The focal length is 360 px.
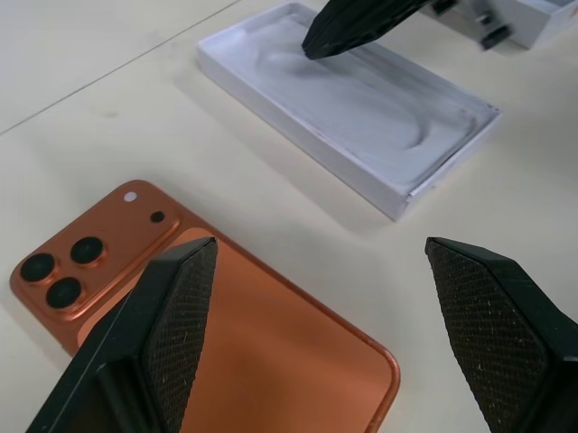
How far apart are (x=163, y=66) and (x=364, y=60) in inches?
6.09

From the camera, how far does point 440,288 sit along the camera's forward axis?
0.319 ft

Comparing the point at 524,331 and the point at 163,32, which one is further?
the point at 163,32

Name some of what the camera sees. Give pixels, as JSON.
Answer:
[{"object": "phone", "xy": [272, 353]}]

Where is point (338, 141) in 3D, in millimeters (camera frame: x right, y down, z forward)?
(31, -49, 226)

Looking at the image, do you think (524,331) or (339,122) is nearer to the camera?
(524,331)

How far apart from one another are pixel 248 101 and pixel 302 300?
5.99 inches

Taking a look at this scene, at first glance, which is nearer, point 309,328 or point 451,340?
point 451,340

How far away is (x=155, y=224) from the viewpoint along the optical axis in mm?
173

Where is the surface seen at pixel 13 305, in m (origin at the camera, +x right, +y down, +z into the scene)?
(-0.140, 0.045, 0.178)

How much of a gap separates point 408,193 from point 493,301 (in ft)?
0.400

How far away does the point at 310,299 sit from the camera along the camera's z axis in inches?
5.94

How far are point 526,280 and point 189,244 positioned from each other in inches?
3.09

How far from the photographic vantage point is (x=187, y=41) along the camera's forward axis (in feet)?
0.970

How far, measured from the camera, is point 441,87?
23.0 cm

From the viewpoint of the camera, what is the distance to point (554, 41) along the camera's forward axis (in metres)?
0.296

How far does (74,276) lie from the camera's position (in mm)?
159

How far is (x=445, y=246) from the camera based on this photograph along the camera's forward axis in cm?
9.3
